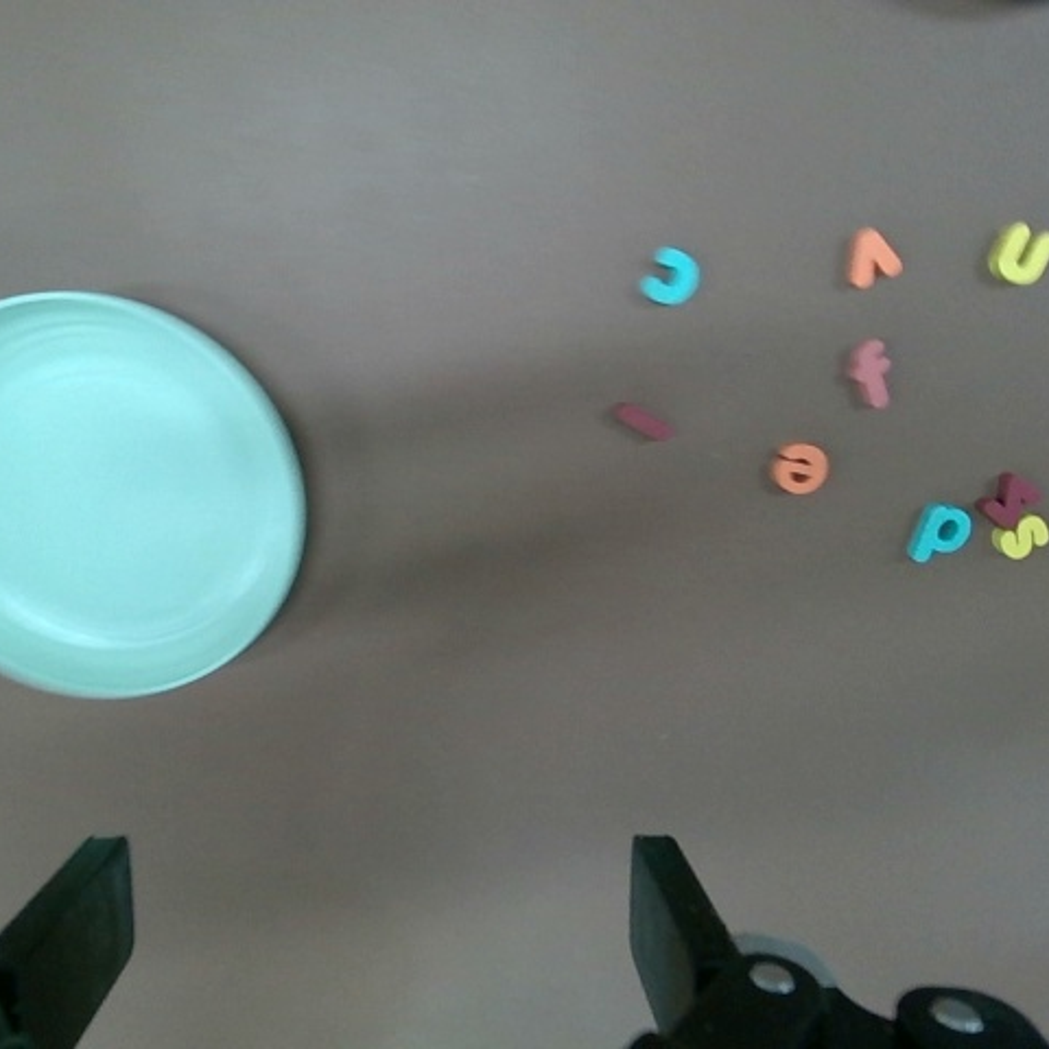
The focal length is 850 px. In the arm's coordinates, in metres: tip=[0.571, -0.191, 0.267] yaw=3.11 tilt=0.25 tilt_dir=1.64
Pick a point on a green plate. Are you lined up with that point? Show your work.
Green plate: pixel (84, 481)
Where the gripper would land: (400, 476)
Error right in the picture ≈ -0.154 m
Error up in the picture ≈ 0.003 m
Picture right, in the arm's axes = (cos(yaw), sin(yaw)) = (cos(3.11), sin(3.11)) = (-1.000, 0.032)
Picture up, in the arm's axes = (-sin(yaw), cos(yaw)) = (-0.032, -1.000)
Move = error right · picture right + error up · picture up = -0.154 · (-1.000, 0.032) + 0.003 · (-0.032, -1.000) = (0.154, -0.008) m
Goal = tip + move = (0.571, -0.191) + (0.154, -0.008) = (0.725, -0.199) m
Distance to move = √(0.154² + (-0.008)²) = 0.154 m
Lined up (within 0.02 m)? 0.154 ≥ 0.02, so no
